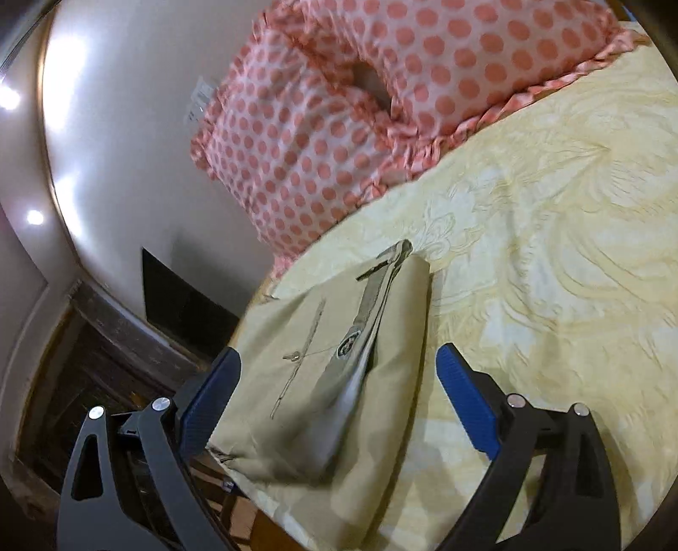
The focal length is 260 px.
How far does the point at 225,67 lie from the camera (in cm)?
43.3

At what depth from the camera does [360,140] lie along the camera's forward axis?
39.7 cm

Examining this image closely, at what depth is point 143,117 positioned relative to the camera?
0.565m

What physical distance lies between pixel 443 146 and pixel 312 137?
23.5 cm

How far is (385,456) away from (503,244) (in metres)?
0.144

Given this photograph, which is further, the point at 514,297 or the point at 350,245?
the point at 350,245

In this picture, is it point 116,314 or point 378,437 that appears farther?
point 116,314

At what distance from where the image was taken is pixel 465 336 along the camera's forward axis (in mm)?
133

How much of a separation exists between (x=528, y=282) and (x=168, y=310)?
4.729ft

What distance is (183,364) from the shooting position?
2.668 m

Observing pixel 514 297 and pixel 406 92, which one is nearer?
pixel 514 297

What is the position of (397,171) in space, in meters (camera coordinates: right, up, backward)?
(0.085, 0.152, -0.356)

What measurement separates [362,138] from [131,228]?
1.302 metres

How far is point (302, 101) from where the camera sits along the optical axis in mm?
396

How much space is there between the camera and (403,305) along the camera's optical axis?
164mm

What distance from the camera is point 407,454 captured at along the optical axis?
0.111 meters

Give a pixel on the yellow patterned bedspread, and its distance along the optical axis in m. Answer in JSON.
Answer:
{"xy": [551, 237], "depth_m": 0.114}

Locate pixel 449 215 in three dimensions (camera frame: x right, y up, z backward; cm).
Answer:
(10.1, 5.4, -21.9)
